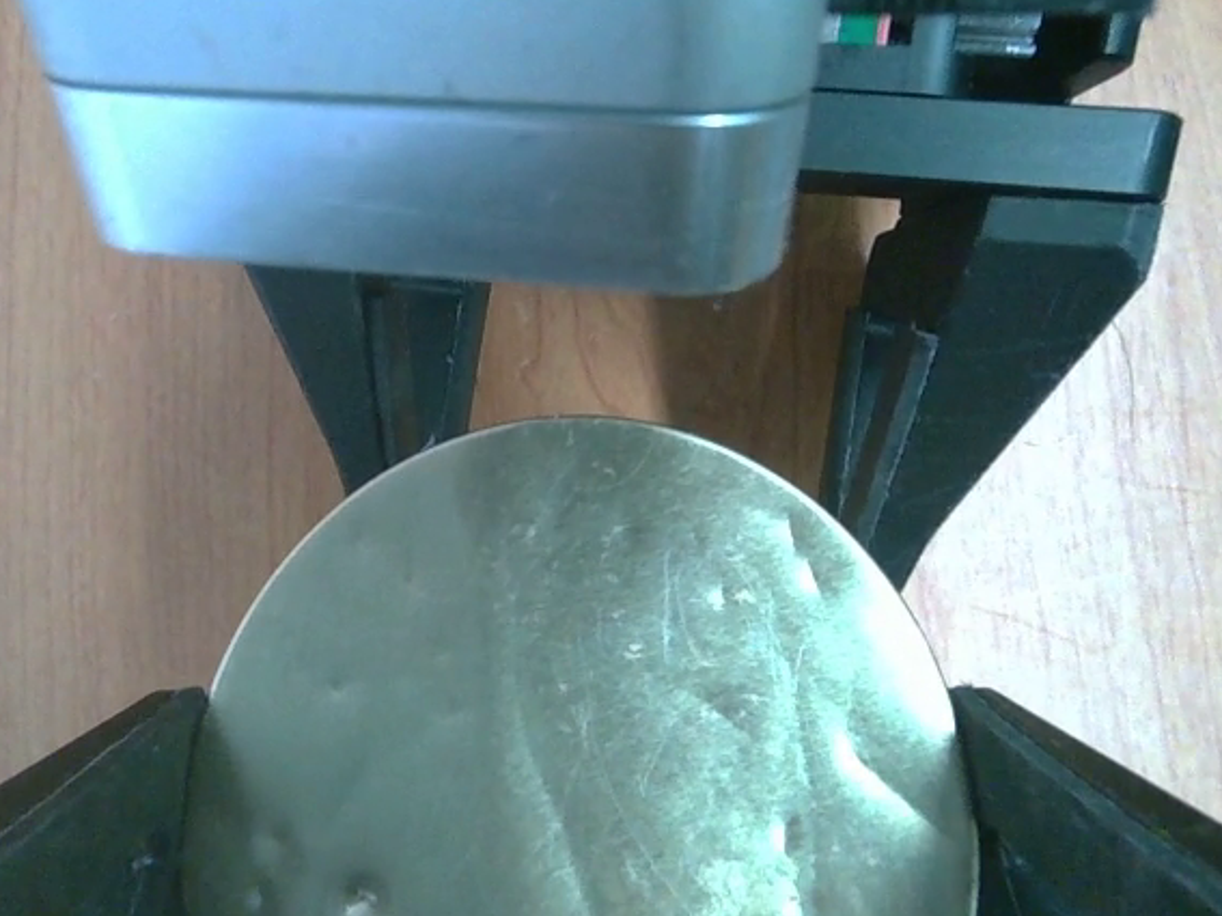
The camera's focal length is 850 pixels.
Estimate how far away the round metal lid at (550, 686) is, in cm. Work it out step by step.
Real size ≈ 7.8 cm
Edges: (214, 686), (945, 686)
Apparent size = 945 - 214 = 731 px
Distance = focal length × real size / apparent size = 850 × 7.8 / 731 = 9.1 cm
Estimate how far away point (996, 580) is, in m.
0.154
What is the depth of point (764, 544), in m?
0.091
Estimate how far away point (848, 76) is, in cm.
9.2
